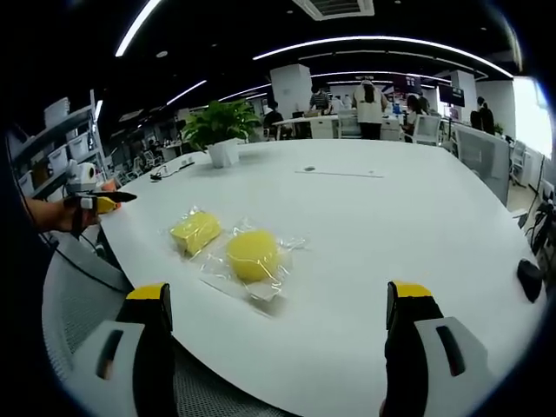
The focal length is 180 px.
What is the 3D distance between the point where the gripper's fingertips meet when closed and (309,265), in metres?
0.140

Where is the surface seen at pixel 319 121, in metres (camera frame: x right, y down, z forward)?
(0.681, -1.441, 2.851)

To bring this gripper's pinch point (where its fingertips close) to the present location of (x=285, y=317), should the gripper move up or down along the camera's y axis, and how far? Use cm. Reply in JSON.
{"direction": "down", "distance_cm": 7.9}

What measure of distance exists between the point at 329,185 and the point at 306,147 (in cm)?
52.8

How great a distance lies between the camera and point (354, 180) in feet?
1.613

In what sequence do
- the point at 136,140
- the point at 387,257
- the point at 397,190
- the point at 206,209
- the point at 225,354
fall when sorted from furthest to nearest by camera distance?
the point at 136,140 > the point at 206,209 > the point at 397,190 > the point at 387,257 > the point at 225,354

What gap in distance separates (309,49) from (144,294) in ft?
18.085

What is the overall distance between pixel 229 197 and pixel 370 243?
15.83 inches

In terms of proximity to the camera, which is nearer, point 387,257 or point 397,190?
point 387,257

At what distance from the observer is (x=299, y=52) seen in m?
3.659

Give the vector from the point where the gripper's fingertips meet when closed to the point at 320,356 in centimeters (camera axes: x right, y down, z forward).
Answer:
(3.1, 10.1, 1.1)

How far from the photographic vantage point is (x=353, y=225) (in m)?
0.320

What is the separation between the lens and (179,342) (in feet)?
0.526

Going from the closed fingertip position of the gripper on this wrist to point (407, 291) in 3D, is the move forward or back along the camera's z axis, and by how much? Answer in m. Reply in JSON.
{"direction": "back", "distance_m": 0.051}

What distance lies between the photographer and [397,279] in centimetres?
19.8

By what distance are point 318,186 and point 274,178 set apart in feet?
0.536

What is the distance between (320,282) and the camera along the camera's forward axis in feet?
0.748

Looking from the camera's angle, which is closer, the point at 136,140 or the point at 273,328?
the point at 273,328

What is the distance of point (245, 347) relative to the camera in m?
0.158

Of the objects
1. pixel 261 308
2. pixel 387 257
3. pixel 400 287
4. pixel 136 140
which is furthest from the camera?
pixel 136 140

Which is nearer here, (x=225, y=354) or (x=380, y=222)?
(x=225, y=354)

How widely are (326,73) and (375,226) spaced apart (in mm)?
6182

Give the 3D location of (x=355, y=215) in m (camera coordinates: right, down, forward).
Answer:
(0.152, 0.021, 0.344)

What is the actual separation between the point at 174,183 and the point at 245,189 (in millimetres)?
505

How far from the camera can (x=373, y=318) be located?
0.162m

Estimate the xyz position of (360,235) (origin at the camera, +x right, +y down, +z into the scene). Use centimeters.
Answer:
(14.0, 5.2, 29.1)

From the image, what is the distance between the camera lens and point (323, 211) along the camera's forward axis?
0.381 meters
